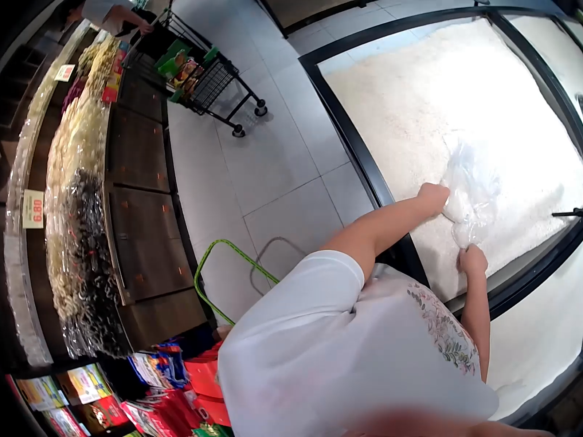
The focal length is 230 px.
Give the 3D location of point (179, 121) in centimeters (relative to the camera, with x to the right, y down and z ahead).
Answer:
(-106.4, -88.3, 176.7)

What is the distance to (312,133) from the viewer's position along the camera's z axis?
1339 millimetres

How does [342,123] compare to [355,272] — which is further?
[342,123]

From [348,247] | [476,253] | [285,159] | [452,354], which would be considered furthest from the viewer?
[285,159]

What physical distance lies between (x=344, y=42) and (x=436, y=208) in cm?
50.1

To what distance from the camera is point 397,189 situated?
54.0 cm

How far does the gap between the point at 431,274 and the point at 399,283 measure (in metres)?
0.356

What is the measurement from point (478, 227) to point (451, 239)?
0.086 metres

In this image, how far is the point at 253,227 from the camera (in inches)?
57.85

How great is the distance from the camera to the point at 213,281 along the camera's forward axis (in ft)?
5.356

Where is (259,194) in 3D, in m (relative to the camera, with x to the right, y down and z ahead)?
(-0.204, -0.151, 1.441)

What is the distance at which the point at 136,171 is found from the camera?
52.56 inches

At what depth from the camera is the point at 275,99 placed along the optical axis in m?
1.456

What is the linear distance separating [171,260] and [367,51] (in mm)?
1651

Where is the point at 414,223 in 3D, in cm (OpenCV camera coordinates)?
(22.3, 1.0, 36.8)

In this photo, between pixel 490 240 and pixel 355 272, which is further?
pixel 490 240

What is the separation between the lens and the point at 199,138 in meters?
1.683

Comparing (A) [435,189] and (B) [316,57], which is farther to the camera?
(B) [316,57]

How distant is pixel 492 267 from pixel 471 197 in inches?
8.45

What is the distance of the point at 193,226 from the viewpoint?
1.697 meters

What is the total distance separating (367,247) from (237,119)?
1550 millimetres

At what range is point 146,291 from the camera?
43.62 inches

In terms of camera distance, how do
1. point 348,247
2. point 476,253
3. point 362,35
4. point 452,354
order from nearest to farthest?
point 452,354, point 348,247, point 476,253, point 362,35
